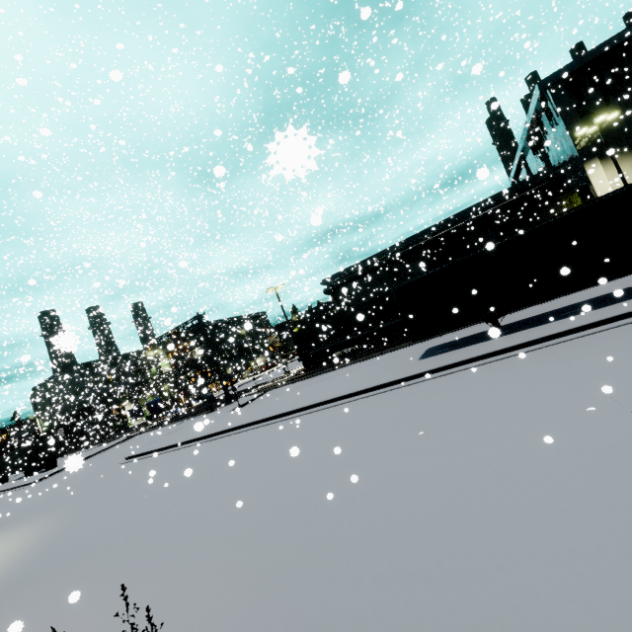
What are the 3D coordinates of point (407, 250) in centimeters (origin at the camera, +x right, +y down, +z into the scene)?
(1205, -866, 4169)

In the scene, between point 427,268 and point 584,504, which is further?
point 427,268

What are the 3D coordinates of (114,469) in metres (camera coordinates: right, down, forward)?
(-12.75, 9.70, 19.95)

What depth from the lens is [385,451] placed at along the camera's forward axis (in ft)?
24.0

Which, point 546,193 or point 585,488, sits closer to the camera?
point 585,488

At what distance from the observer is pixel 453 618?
308 cm

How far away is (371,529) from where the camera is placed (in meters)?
4.83

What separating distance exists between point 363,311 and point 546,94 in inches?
940

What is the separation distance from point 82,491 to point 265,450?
1308 cm

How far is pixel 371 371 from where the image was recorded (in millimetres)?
16828

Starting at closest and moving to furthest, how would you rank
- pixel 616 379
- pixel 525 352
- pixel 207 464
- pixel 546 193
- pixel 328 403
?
pixel 616 379, pixel 525 352, pixel 207 464, pixel 328 403, pixel 546 193

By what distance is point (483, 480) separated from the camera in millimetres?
4953

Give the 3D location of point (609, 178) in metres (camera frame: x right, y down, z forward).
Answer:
(23.78, -11.15, 25.58)

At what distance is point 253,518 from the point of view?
662cm

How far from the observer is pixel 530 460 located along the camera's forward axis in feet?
16.4

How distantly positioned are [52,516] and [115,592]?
1160cm

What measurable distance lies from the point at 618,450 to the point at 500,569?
8.71ft

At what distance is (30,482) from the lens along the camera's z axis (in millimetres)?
29594

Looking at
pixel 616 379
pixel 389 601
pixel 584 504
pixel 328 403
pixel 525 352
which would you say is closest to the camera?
pixel 389 601

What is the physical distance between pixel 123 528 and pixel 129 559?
2.51 m

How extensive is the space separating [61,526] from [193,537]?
8.85 m

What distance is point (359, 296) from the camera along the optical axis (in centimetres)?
4725

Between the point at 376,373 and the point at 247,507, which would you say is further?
the point at 376,373
